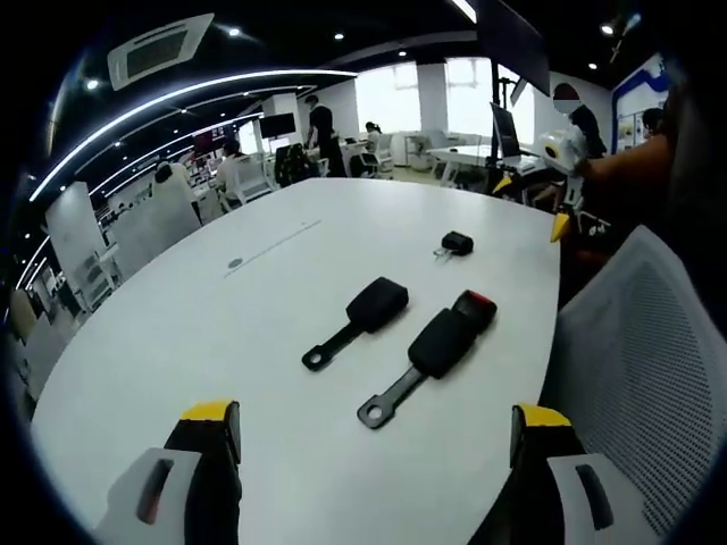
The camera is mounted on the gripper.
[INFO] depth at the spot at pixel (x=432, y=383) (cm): 23.4
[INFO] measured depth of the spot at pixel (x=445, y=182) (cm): 215.8
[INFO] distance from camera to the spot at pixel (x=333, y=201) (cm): 74.6
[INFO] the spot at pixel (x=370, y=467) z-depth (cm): 17.1
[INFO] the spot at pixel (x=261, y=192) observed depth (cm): 231.5
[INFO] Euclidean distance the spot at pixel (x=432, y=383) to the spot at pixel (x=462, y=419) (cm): 5.2
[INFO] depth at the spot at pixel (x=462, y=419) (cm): 19.7
